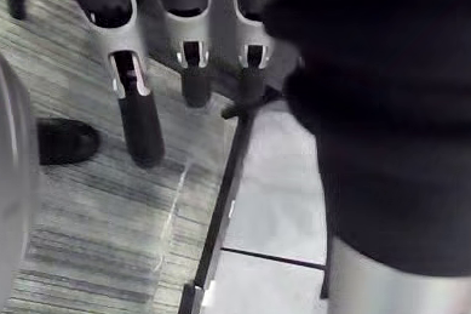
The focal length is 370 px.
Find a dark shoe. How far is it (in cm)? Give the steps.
Pixel: (69, 141)
Edges: (67, 119), (70, 163)
Span in pixels = √((70 - 67)² + (163 - 119)²) = 44 px
True span ≈ 6.8 cm
Depth = focal length · true span / span in pixels = 370 · 6.8 / 44 = 57.2 cm
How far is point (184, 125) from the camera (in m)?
0.681
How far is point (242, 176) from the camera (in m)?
0.712
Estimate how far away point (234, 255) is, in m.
0.643
